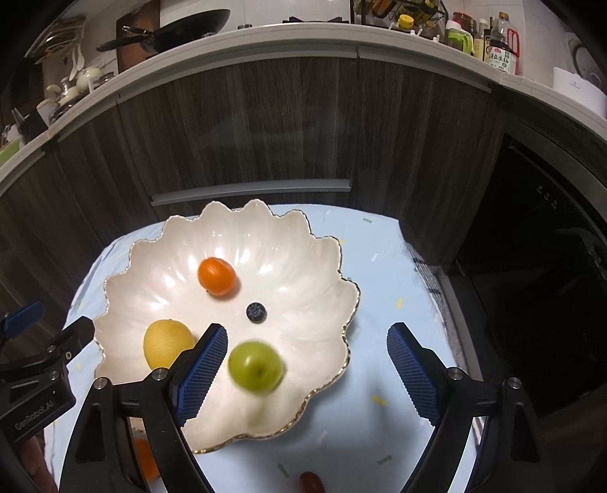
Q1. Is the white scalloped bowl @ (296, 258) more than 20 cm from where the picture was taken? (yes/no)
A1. Yes

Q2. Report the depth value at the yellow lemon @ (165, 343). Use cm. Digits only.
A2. 17.4

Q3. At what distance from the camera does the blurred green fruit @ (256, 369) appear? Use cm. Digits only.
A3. 16.5

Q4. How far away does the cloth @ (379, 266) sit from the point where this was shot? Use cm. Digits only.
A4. 28.7

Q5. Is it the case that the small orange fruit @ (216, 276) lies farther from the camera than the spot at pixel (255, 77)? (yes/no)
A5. No

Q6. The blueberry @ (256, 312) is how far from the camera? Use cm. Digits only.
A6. 23.6

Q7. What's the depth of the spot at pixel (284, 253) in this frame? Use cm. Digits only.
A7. 27.3

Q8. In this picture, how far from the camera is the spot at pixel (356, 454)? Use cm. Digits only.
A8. 14.9

